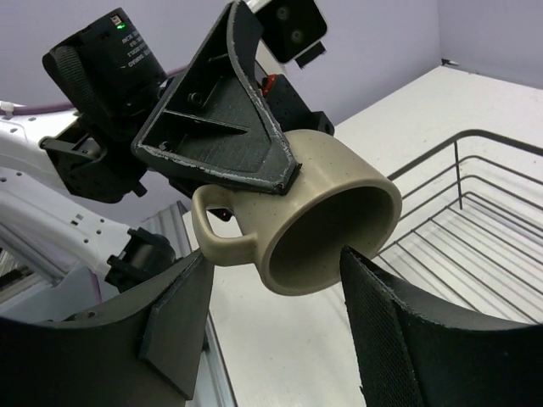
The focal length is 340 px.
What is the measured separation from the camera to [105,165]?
0.866 ft

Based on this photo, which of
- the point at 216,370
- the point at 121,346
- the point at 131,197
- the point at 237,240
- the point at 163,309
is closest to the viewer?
the point at 121,346

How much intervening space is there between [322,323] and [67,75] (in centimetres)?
37.1

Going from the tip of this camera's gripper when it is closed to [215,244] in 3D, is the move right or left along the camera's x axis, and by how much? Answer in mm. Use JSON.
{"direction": "left", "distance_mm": 21}

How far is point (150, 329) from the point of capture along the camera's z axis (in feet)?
0.266

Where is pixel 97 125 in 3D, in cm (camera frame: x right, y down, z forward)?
(-13.2, -6.0, 24.1)

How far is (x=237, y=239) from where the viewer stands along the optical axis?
12.0 cm

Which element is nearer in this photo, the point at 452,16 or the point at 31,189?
the point at 31,189

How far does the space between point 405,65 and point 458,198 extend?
1.457 feet

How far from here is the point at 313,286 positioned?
142 mm

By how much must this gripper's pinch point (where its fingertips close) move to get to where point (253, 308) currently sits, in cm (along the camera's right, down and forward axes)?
(-3.5, 12.7, 33.6)

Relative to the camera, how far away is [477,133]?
0.425 m

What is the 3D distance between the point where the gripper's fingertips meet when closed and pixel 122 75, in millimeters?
168

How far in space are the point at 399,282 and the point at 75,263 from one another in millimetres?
809

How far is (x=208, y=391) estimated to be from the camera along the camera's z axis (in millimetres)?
413

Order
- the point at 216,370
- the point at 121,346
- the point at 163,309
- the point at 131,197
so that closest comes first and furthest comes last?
the point at 121,346
the point at 163,309
the point at 216,370
the point at 131,197

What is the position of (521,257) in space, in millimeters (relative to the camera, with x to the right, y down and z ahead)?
(289, 58, 392)

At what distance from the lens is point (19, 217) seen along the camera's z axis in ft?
1.280

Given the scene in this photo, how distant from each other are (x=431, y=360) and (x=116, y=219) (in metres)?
0.777

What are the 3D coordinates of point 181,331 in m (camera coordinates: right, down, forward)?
(-0.031, 0.039, 0.106)

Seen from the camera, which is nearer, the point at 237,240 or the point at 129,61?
the point at 237,240

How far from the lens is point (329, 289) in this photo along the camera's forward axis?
461mm

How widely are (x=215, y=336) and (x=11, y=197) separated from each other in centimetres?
30.8

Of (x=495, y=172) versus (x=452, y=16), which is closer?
(x=495, y=172)

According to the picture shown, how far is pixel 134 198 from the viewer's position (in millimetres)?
727

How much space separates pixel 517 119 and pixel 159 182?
69.5 cm

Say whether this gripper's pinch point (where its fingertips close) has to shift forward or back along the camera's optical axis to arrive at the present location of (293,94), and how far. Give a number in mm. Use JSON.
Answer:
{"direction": "forward", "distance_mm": 69}
